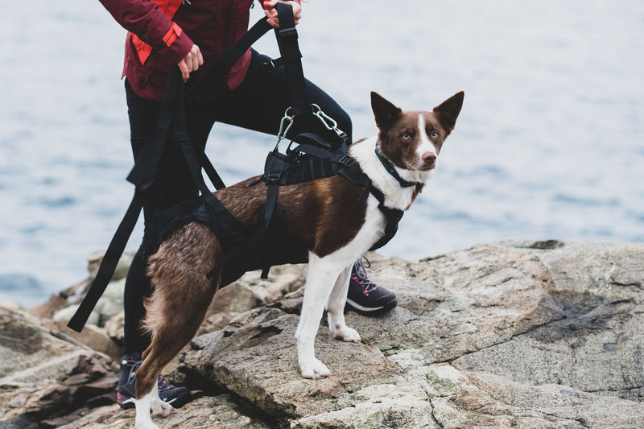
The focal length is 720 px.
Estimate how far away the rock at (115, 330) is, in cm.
633.2
